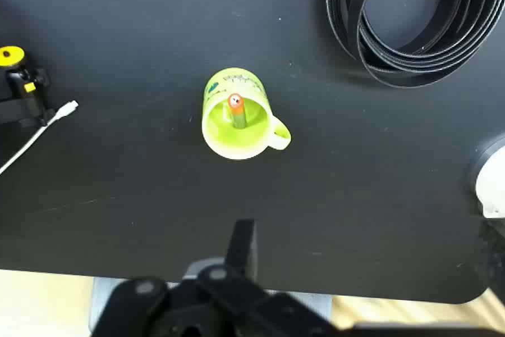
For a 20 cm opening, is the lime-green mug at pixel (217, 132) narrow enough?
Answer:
Yes
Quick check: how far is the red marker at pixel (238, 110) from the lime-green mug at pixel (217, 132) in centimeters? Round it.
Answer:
Straight line: 8 cm.
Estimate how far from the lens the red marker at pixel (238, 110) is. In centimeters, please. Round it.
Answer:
Its depth is about 48 cm.
